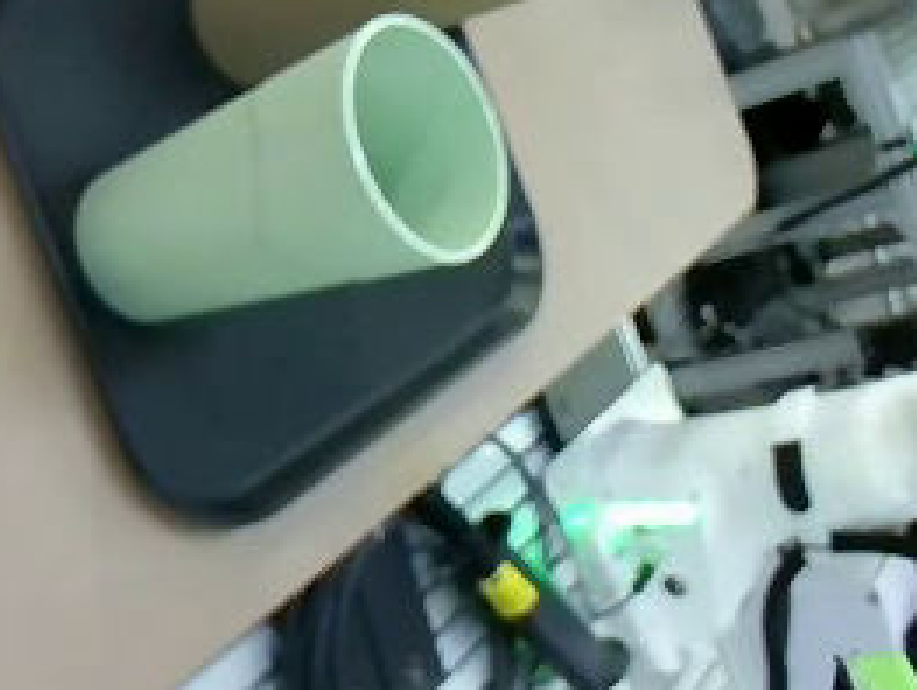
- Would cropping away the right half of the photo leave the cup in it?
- Yes
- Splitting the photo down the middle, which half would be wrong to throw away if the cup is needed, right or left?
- Left
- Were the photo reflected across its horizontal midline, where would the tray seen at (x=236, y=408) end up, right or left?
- Left
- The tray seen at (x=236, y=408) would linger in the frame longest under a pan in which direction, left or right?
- Left
